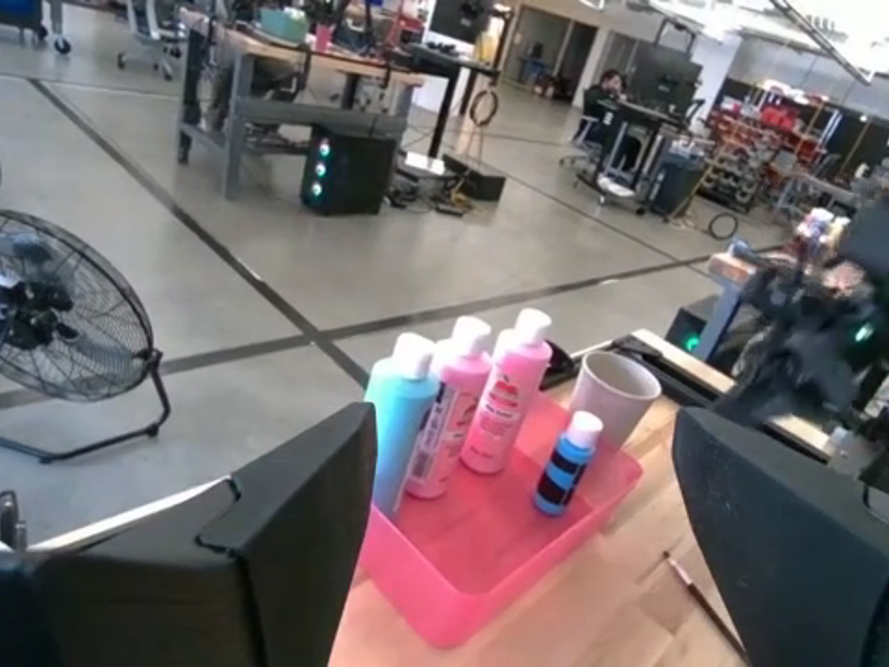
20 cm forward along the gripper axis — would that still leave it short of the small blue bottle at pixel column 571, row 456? yes
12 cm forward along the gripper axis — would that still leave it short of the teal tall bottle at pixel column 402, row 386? yes
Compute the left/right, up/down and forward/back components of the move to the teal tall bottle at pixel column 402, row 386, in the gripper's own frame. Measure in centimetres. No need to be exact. 6 cm left; 12 cm down; 28 cm forward
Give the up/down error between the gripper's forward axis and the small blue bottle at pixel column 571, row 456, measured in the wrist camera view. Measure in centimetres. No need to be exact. 22 cm down
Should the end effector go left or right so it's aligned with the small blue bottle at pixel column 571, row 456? right
